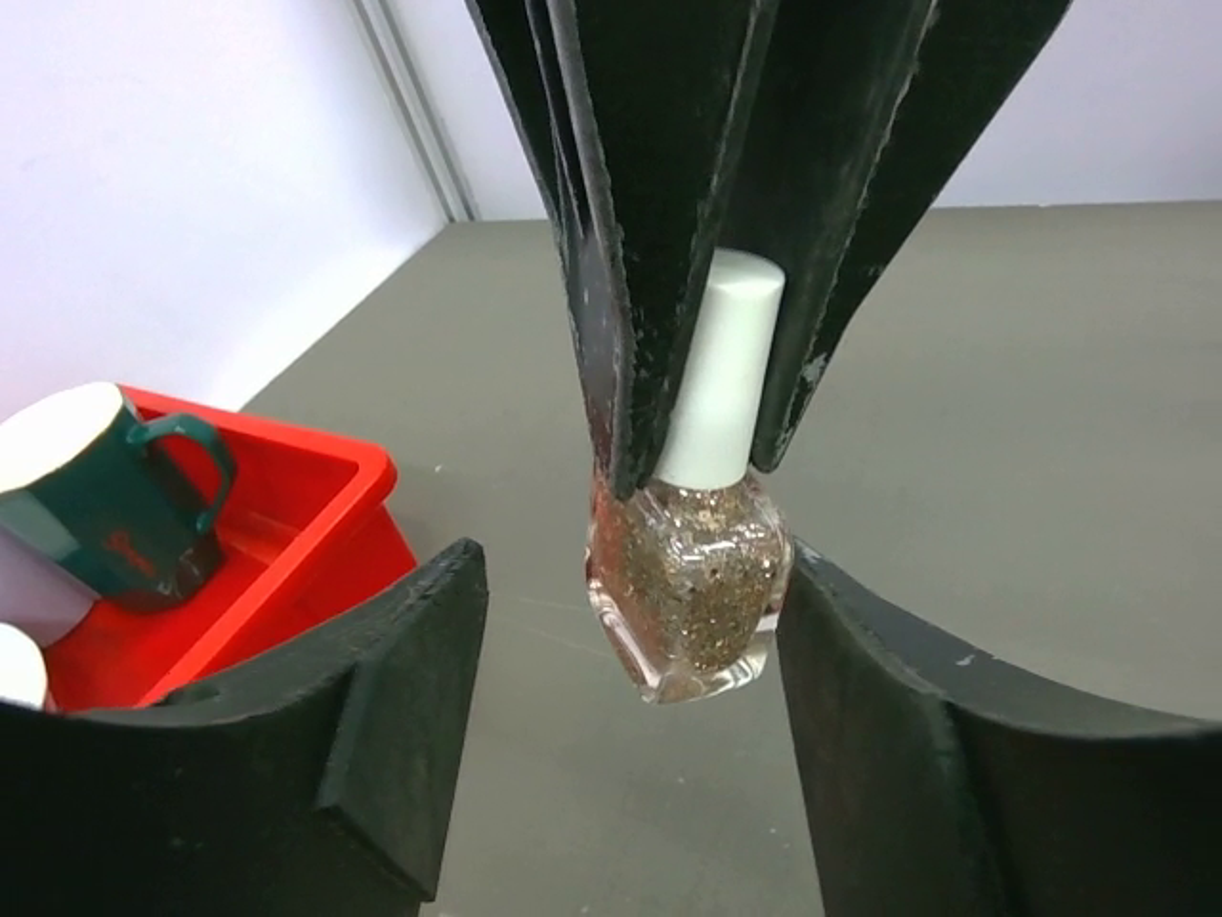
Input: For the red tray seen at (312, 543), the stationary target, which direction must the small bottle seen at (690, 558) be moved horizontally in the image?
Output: left
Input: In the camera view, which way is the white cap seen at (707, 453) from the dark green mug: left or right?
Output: right
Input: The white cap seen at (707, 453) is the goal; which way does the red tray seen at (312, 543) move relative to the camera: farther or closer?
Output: closer
